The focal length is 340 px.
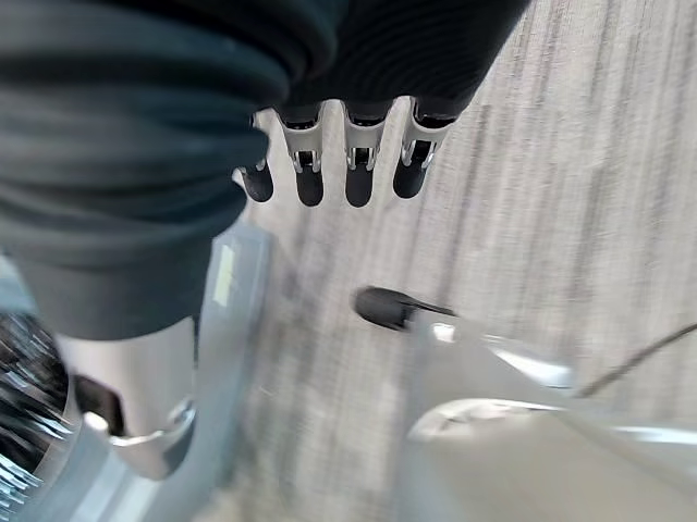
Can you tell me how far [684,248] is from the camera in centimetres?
51.3

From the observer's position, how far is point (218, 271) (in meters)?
0.520

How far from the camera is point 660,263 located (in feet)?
1.707

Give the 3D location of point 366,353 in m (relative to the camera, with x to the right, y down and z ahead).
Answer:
(0.064, 0.139, 0.621)

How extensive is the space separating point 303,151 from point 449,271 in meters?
0.492

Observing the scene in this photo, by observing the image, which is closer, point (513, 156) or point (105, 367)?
point (105, 367)

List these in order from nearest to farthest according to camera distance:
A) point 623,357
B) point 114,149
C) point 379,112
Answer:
point 114,149 → point 379,112 → point 623,357

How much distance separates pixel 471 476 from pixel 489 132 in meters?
0.592

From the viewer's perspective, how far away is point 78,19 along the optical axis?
0.037 m

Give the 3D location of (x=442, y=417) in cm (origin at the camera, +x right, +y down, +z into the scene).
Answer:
(6.0, 7.5, 18.4)

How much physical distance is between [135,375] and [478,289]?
591 mm

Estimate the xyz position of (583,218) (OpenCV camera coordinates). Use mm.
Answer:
(401, -94, 548)

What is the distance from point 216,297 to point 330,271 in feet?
0.709

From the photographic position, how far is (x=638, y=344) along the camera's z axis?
0.524 metres

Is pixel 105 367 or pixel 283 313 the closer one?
pixel 105 367

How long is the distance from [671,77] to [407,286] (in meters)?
0.521

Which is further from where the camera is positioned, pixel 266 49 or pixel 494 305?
pixel 494 305

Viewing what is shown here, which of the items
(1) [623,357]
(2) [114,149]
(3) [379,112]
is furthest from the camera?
(1) [623,357]

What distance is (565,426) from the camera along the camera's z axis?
0.157m

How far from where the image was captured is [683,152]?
0.518m

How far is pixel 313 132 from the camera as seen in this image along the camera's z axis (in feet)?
0.460

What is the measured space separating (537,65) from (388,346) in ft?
1.753

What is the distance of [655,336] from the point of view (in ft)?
1.704
